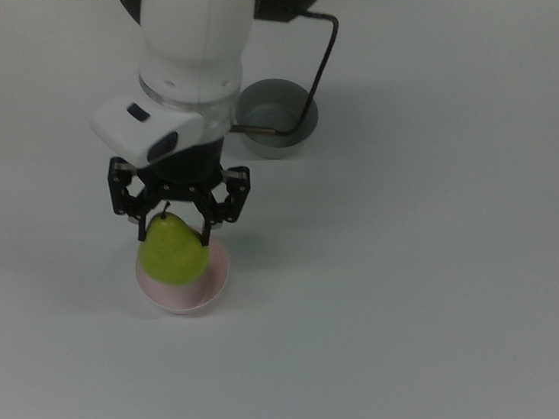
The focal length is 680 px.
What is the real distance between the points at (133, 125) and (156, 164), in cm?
7.3
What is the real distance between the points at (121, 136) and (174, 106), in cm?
4.9
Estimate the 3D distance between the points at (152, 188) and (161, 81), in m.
0.15
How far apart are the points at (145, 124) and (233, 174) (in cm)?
14.8
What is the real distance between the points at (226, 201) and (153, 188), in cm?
8.4
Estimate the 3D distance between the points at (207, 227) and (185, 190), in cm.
6.9
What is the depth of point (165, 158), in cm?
60.3
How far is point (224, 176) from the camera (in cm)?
66.6
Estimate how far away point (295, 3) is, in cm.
57.7
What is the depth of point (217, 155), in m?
0.62
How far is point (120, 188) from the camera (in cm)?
66.9
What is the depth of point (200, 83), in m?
0.53
